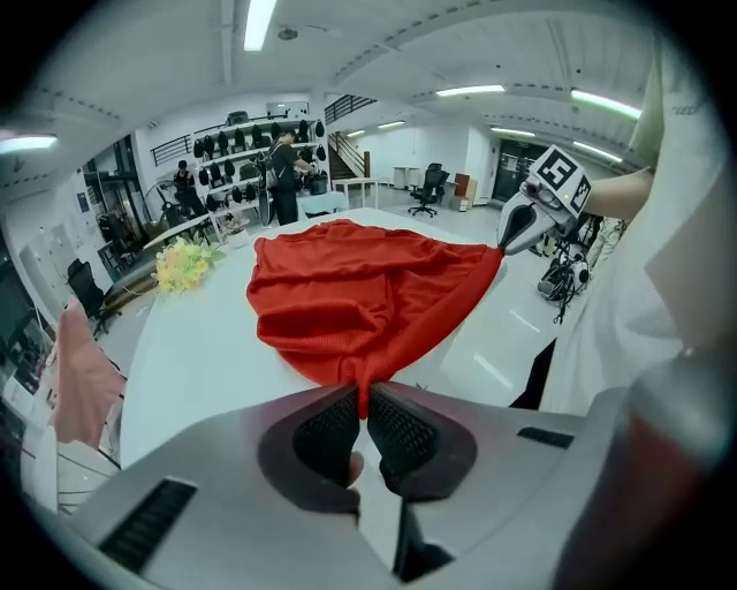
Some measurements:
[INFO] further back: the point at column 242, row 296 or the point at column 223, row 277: The point at column 223, row 277
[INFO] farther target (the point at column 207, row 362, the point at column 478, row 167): The point at column 478, row 167
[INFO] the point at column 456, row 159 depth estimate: 3.86 m
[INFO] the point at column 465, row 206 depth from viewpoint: 4.20 m
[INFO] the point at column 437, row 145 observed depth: 4.02 m
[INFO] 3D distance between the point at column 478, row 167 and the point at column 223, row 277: 6.67 m
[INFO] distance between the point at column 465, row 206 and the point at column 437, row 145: 2.09 m
